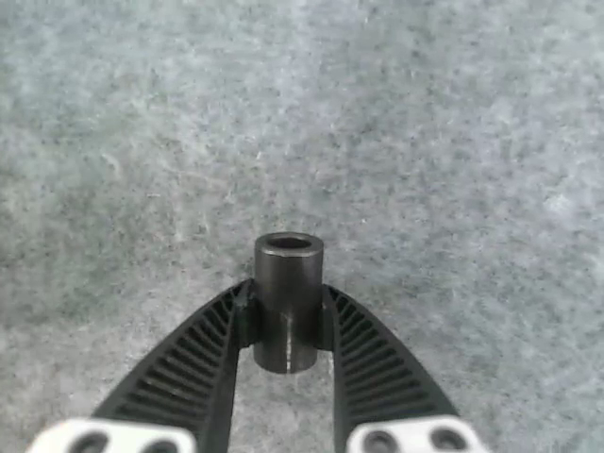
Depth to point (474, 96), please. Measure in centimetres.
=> 14.1 centimetres.
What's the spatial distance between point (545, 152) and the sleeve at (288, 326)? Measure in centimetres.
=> 10.0 centimetres.
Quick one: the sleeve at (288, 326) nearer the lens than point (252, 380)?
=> Yes.
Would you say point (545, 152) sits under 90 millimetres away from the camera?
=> No.
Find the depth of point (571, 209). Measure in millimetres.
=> 138 millimetres.
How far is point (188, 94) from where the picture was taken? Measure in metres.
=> 0.145 metres.
